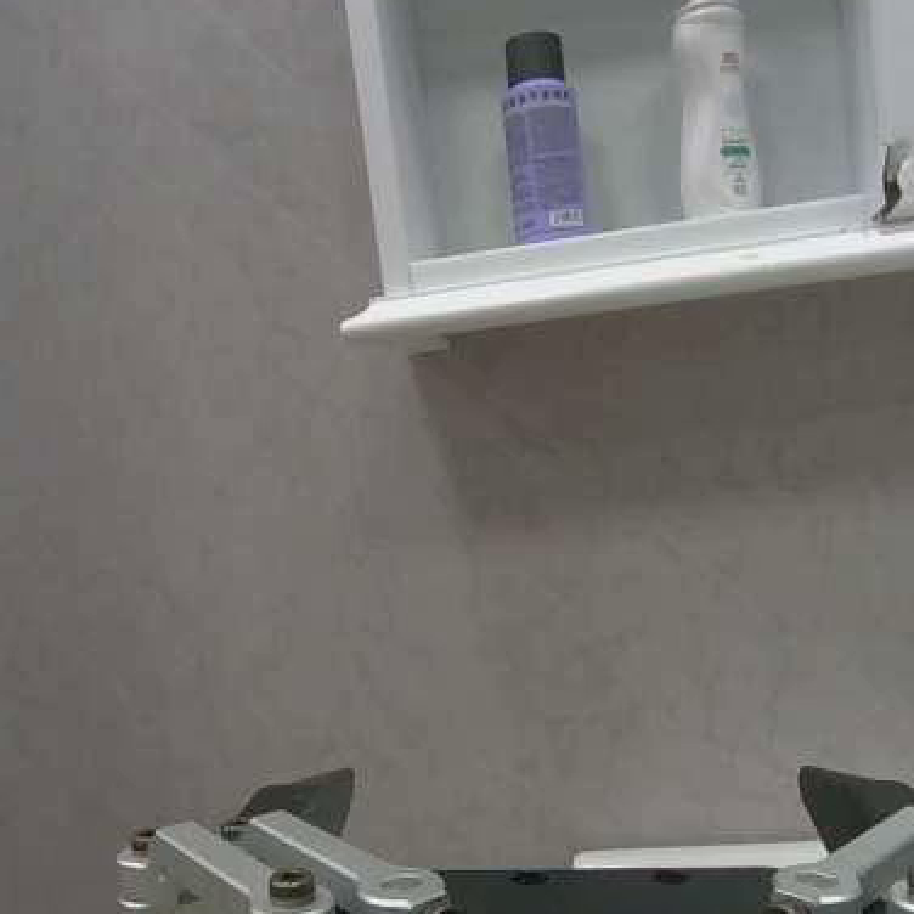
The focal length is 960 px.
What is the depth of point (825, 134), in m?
0.575
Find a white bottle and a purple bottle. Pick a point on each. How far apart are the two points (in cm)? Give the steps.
White bottle: at (715, 96), depth ~ 56.6 cm
Purple bottle: at (543, 137), depth ~ 56.1 cm
Gap in the image plane ~ 10.6 cm
Depth gap = 56.6 - 56.1 = 0.5 cm
Total distance = sqrt(gap in the image plane**2 + depth gap**2) = sqrt(10.6**2 + 0.5**2) = 10.6 cm
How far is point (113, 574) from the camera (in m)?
0.699
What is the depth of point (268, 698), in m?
0.701
